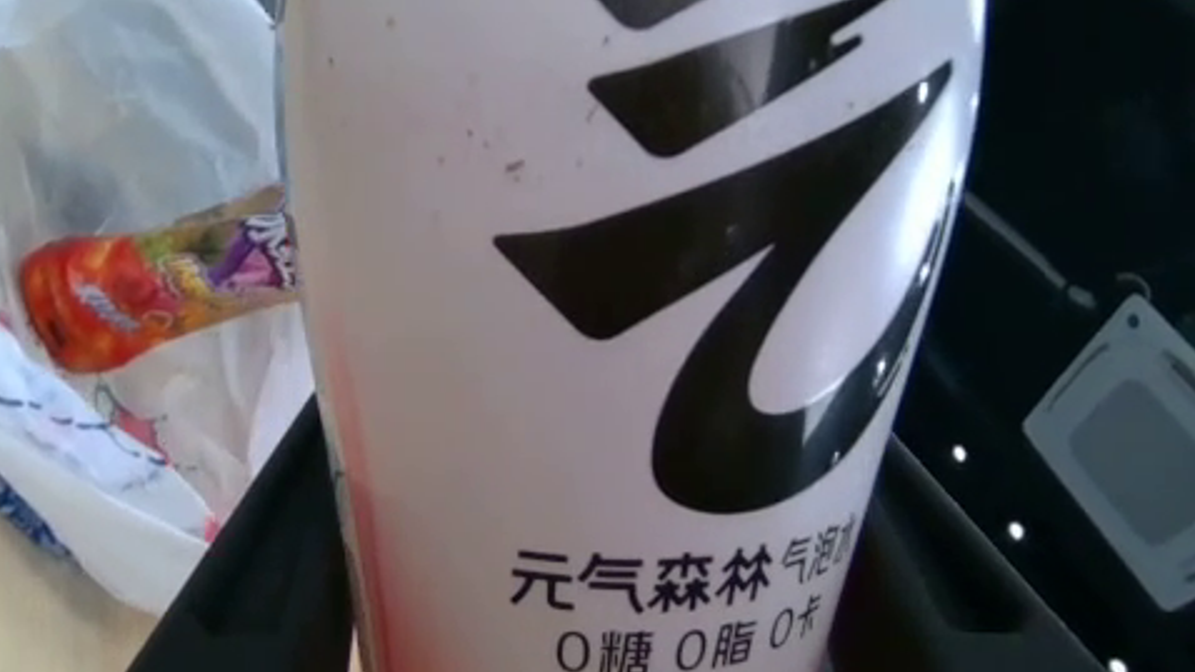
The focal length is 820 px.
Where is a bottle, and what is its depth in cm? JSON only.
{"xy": [628, 161], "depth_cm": 6.1}
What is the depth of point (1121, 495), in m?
3.183
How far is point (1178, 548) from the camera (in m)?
3.083
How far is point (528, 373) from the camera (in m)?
0.068
